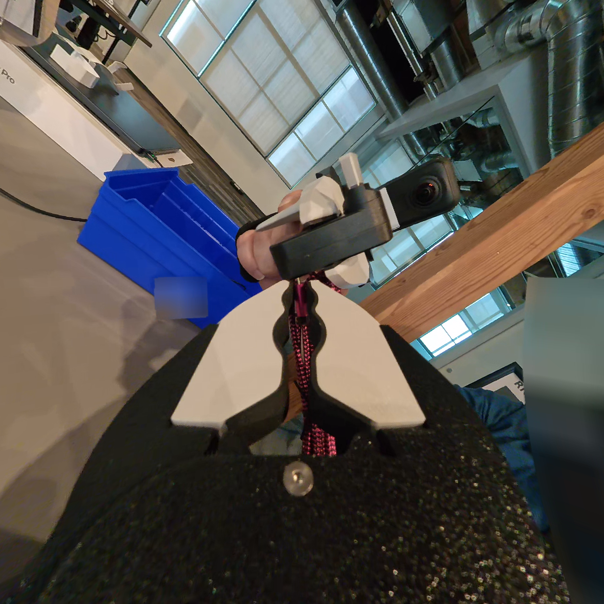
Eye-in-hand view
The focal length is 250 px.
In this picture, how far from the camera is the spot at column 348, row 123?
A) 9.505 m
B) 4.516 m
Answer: B
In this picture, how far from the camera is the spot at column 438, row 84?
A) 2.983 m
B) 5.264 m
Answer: A
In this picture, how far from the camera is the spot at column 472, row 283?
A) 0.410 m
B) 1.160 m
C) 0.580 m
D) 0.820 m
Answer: D
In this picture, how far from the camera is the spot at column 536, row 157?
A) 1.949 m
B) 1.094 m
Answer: A
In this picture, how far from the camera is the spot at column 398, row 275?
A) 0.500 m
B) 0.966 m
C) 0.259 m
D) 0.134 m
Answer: B
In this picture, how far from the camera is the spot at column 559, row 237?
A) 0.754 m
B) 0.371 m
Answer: A
